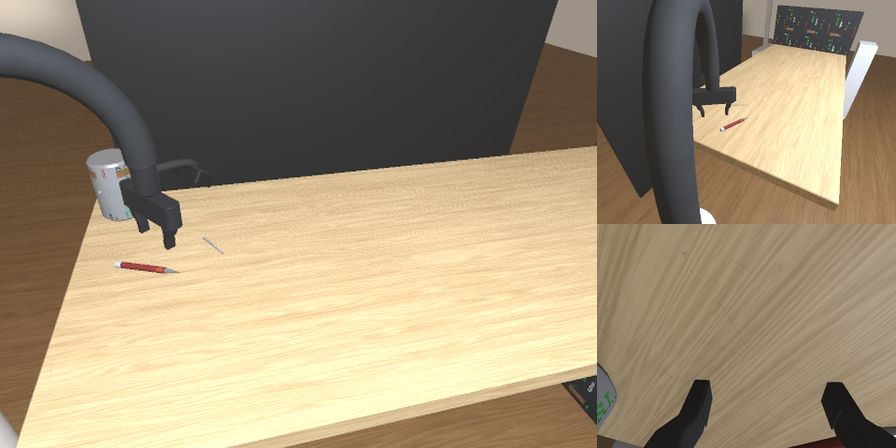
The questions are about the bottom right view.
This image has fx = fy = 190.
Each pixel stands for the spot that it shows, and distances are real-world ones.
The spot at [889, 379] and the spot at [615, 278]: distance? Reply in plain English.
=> Somewhere around 0.140m.
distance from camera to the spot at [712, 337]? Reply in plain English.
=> I'd say 0.086m.
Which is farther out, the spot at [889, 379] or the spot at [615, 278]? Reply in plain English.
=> It would be the spot at [889, 379].
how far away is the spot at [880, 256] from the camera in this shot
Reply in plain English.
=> 0.065m.
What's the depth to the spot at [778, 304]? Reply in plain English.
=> Close to 0.076m.
